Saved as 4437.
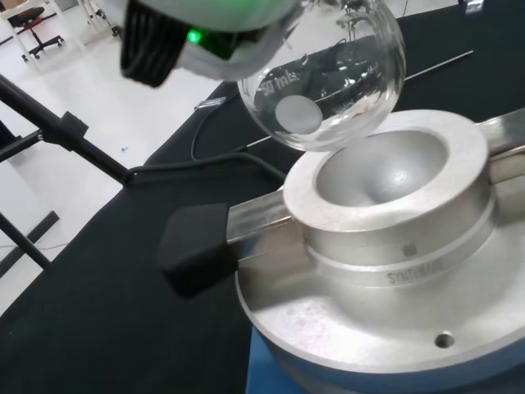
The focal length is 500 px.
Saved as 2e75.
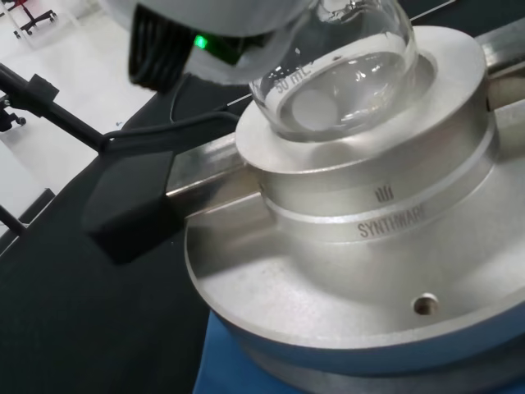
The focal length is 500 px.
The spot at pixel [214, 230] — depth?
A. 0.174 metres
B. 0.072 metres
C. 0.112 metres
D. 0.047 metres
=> A
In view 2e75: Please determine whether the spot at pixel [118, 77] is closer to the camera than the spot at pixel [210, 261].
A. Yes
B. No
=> B
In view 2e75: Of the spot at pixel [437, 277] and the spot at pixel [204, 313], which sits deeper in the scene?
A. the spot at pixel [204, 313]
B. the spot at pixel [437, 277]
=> A
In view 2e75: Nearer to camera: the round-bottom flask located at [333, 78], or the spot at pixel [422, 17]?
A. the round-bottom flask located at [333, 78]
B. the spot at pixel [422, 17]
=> A
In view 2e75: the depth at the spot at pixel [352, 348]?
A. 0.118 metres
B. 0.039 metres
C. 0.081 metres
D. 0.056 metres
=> A
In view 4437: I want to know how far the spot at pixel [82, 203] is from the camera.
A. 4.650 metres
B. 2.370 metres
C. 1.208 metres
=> B
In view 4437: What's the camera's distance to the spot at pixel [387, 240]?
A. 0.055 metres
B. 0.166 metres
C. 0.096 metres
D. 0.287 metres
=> B
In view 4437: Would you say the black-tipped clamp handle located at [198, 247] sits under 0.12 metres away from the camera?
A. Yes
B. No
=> B
